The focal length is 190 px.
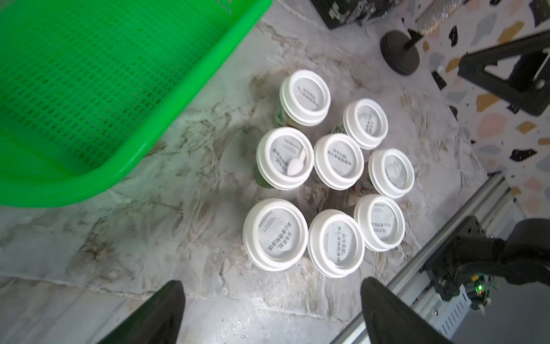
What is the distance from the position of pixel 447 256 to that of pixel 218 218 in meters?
0.425

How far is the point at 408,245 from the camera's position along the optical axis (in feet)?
1.168

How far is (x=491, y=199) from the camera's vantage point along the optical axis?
1.548 ft

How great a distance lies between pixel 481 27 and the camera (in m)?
0.467

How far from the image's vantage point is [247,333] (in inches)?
9.39

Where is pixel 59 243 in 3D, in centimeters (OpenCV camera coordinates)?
(-22.1, 6.2, 20.0)

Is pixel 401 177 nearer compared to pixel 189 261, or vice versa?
pixel 189 261

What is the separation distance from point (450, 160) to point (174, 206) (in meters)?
0.597

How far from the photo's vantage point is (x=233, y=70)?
31.5 cm

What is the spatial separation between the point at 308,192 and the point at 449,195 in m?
0.358

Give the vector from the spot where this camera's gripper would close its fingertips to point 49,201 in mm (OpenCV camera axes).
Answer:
(-153, -36, 37)

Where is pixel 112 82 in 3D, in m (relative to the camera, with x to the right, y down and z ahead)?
(-0.202, -0.114, 0.244)

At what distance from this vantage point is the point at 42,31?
9.08 inches

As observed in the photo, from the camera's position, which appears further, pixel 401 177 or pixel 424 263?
pixel 424 263

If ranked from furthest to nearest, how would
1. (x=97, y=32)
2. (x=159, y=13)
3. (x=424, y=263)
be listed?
(x=424, y=263)
(x=159, y=13)
(x=97, y=32)

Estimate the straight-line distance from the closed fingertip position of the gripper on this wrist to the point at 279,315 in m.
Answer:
0.200

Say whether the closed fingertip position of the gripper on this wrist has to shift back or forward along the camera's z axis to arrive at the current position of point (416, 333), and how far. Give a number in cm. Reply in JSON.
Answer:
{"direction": "back", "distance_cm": 3.5}

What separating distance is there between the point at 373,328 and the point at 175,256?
219 mm

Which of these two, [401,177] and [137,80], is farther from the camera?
[401,177]

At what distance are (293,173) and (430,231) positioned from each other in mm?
347

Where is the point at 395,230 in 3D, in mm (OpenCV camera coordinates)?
(167, 65, 260)

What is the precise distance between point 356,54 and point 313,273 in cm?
43.8

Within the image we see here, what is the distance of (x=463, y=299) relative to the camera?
0.370m

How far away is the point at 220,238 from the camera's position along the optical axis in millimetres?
252

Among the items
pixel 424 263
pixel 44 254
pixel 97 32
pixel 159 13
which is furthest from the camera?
pixel 424 263

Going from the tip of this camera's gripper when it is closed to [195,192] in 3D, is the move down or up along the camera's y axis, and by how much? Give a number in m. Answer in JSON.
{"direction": "up", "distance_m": 0.034}

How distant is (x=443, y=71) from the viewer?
0.546 m
